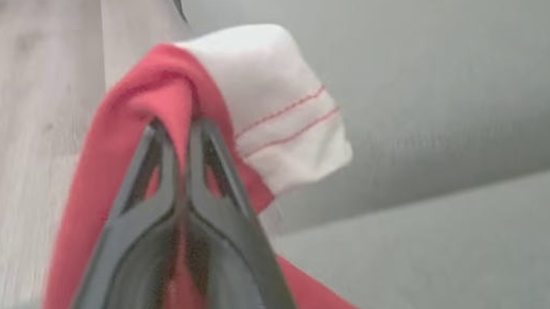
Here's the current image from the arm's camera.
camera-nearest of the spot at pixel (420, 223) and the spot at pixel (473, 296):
The spot at pixel (473, 296).
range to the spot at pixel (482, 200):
39.0 centimetres.
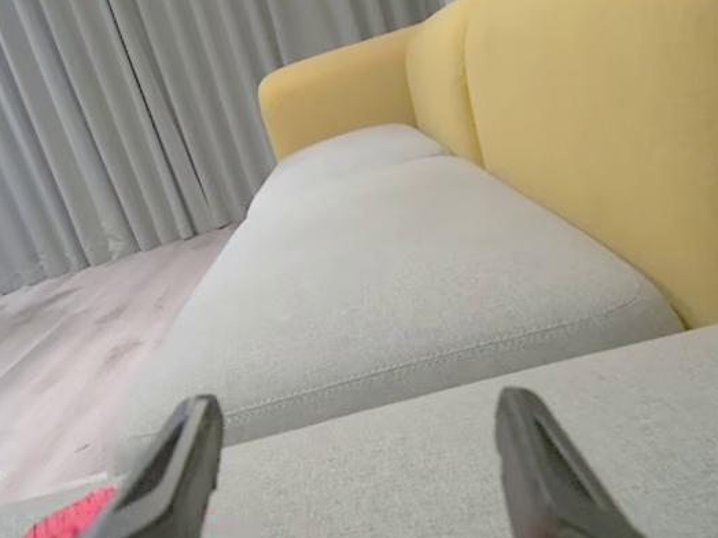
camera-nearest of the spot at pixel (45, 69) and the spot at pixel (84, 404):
The spot at pixel (84, 404).
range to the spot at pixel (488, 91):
139.6 centimetres.
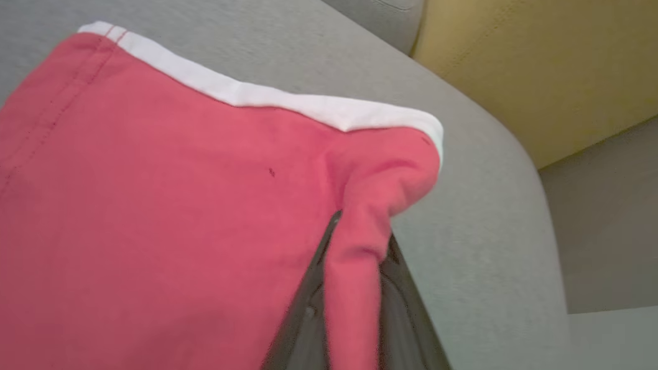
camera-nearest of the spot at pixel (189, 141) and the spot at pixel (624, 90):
The spot at pixel (189, 141).
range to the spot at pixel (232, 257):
15.5 centimetres.
